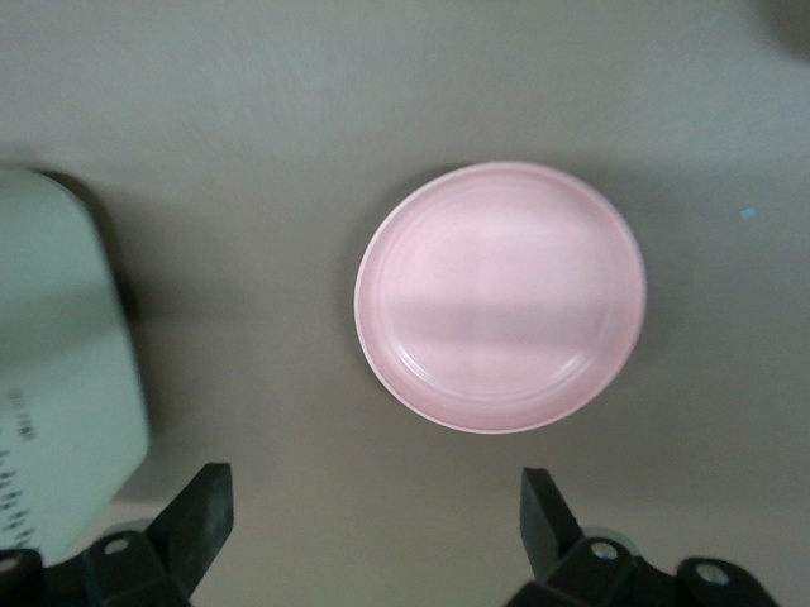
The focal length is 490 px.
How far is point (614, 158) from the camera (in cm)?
32.9
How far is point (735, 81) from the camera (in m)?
0.310
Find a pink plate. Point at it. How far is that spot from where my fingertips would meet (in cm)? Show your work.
Where the fingertips would meet: at (378, 494), depth ≈ 16.4 cm
Pink plate: at (499, 294), depth ≈ 36.1 cm
Ahead = object depth - fingertip depth = 36.1 - 16.4 = 19.7 cm
Right of the fingertips ≈ 7.7 cm
Down from the fingertips ≈ -7.3 cm
Distance = √(ahead² + right² + down²) = √(19.7² + 7.7² + (-7.3)²) = 22.4 cm
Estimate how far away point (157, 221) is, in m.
0.354
